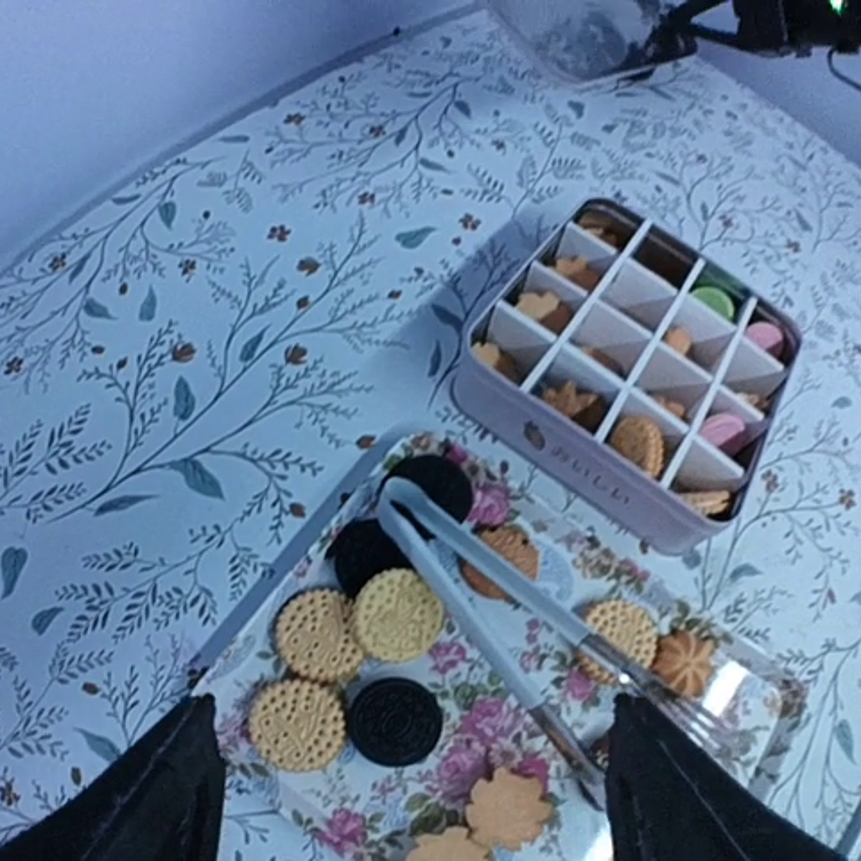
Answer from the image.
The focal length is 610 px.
(1) Hand placement for shoving the brown cookie at pixel <508, 542> away from the gripper: right or left side of it, from the camera's view?
Solution: left
(2) Pulling a string tight with the tan dotted cookie at pixel <296, 721> as the anchor and the brown cookie at pixel <508, 542> as the far end, which way does it stretch in the image, right or left?
Solution: right
(3) Scanning upward from the bottom edge of the image, which of the black cookie at pixel <395, 716> or the brown cookie at pixel <508, 542> do you hit first?
Solution: the black cookie
